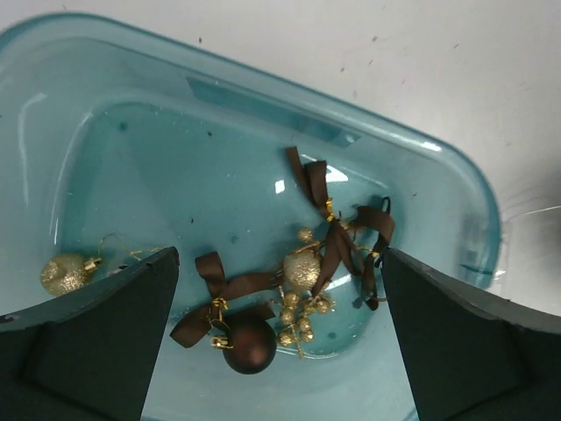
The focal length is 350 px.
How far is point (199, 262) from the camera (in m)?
0.297
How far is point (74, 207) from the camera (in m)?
0.295
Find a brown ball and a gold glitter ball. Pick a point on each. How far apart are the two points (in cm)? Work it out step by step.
Brown ball: pixel (252, 339), depth ≈ 28.7 cm
Gold glitter ball: pixel (301, 267), depth ≈ 28.3 cm
Offset across the image ≈ 7.4 cm
Depth offset = 28.7 - 28.3 = 0.4 cm
Total distance = √(offset across the image² + depth offset²) = √(7.4² + 0.4²) = 7.4 cm
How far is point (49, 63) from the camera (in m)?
0.219
